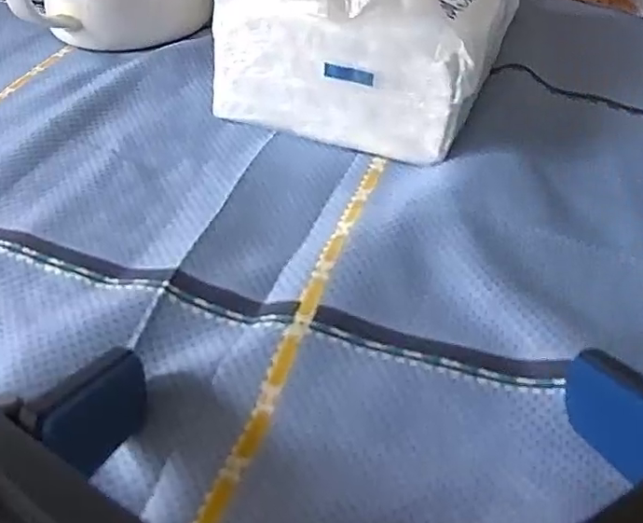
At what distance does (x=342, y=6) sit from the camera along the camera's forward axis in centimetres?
20.1

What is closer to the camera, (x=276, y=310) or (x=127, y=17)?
(x=276, y=310)

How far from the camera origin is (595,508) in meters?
0.132

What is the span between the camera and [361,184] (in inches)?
8.41

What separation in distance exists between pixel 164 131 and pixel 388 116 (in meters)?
0.077

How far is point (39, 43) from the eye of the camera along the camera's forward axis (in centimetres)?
28.3

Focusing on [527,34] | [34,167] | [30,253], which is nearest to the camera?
[30,253]

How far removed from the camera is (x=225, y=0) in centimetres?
21.5

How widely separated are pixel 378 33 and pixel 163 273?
0.315 feet

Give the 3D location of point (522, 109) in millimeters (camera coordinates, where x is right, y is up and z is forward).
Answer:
(78, 58, 257)

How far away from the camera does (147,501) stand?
0.132 metres

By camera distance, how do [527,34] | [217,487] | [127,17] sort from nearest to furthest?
[217,487] < [127,17] < [527,34]

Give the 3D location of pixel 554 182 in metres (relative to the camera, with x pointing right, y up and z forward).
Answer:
(0.078, 0.026, 0.221)

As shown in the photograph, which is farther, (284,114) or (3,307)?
(284,114)

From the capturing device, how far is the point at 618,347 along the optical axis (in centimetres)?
16.8

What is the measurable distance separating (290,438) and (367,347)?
0.102 feet

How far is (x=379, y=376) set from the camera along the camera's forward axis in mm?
158

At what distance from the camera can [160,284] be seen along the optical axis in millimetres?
175

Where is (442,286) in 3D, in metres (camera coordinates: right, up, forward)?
(0.031, -0.007, 0.180)

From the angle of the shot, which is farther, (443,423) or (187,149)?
(187,149)

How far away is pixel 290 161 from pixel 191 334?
0.257 ft

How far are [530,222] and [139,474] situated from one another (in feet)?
0.435

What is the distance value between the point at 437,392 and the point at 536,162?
0.356ft
